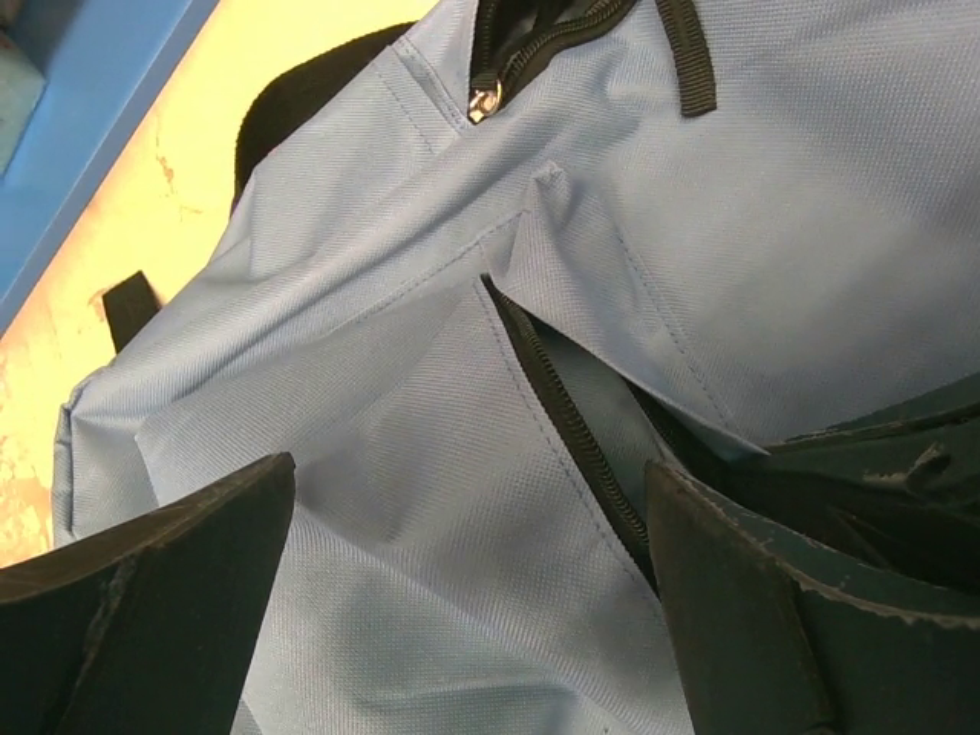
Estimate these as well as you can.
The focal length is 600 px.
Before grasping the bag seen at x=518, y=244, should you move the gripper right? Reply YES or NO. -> YES.
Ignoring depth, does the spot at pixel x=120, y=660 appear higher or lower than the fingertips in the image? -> Lower.
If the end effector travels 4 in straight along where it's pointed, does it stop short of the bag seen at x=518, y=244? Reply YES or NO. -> NO.
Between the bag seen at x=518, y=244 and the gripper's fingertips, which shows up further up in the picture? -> The bag seen at x=518, y=244.
